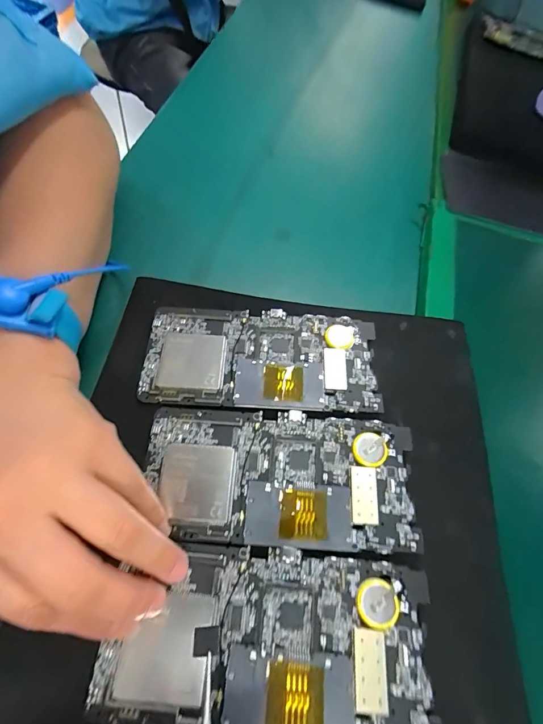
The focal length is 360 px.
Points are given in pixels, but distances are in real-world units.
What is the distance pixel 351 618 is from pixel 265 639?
1.68 inches

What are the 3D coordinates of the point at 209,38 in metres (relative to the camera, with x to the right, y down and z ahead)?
(-0.133, -0.696, 0.771)

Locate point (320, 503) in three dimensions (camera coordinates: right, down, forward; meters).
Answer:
(0.027, 0.078, 0.198)

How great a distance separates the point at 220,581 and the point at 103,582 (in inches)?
2.45

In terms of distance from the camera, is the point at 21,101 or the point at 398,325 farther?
the point at 398,325

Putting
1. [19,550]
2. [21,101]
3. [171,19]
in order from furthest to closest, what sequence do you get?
1. [171,19]
2. [21,101]
3. [19,550]

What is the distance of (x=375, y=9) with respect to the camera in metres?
0.465

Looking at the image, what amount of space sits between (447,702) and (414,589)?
0.049 metres

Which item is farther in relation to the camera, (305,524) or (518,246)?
(518,246)

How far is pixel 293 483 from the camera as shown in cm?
20.5

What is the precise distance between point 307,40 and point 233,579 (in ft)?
2.198

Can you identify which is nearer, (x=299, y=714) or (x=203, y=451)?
(x=299, y=714)

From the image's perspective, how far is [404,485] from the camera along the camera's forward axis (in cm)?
20.4

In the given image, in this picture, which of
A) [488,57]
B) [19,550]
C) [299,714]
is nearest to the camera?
[19,550]

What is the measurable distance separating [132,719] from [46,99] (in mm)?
318

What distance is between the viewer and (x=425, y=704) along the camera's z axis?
16.0 centimetres

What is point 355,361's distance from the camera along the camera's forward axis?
245 mm

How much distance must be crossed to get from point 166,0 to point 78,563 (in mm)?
935

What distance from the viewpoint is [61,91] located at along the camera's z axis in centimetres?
21.3

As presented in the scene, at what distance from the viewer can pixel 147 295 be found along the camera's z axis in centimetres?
26.9

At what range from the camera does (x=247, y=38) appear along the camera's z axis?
70.7 cm

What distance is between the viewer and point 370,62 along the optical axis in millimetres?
416

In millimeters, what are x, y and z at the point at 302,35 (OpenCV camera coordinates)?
(46, -482, 529)
